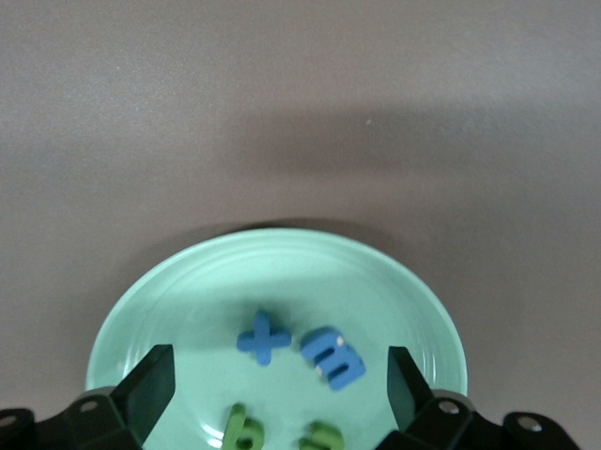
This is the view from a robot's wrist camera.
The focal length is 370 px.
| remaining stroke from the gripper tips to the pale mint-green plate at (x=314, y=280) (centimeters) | 3.6 |
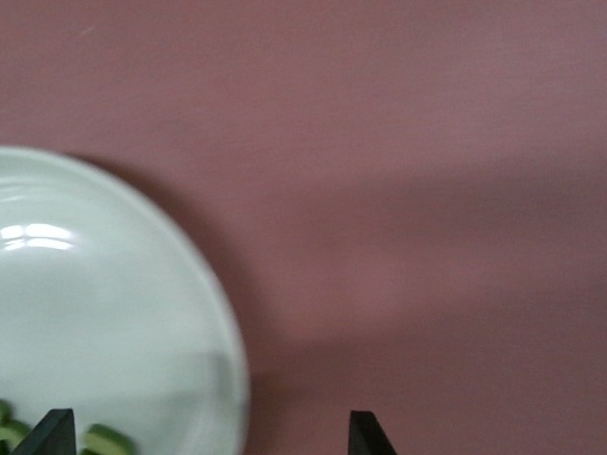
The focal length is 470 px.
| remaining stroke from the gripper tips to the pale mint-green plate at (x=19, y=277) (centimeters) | 5.4 |
